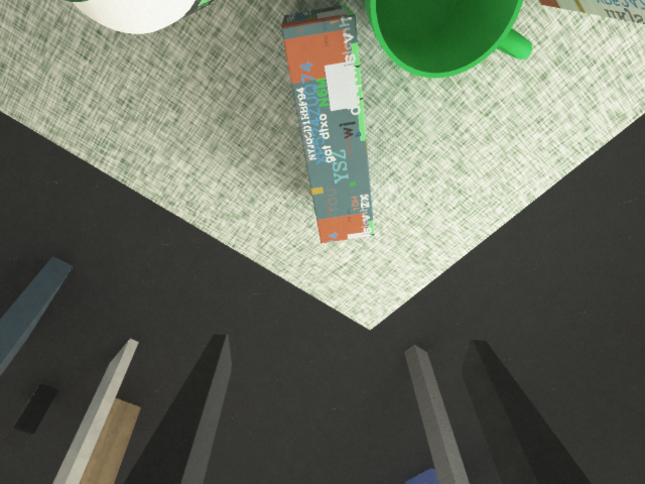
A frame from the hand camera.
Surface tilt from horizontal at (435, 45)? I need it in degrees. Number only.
84
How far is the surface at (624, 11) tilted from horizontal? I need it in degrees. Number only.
90
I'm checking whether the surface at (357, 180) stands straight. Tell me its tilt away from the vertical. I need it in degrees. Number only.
90
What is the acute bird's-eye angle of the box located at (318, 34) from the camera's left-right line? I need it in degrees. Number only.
82
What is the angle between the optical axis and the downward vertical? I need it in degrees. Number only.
35
